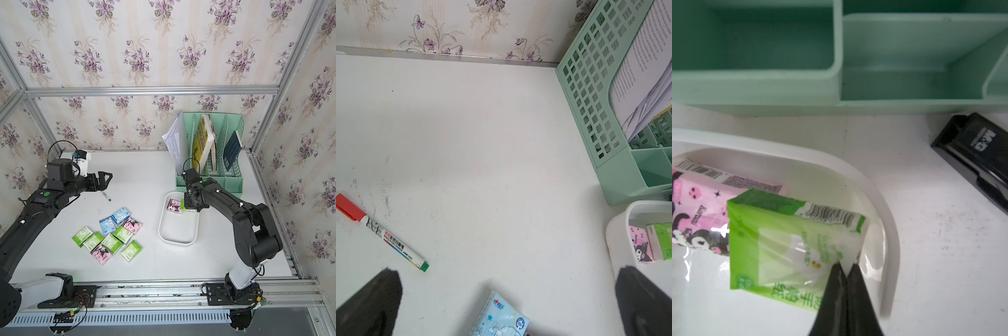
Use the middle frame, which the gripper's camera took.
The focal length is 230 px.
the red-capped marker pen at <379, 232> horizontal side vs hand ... left
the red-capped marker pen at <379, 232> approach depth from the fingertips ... 15.1 centimeters
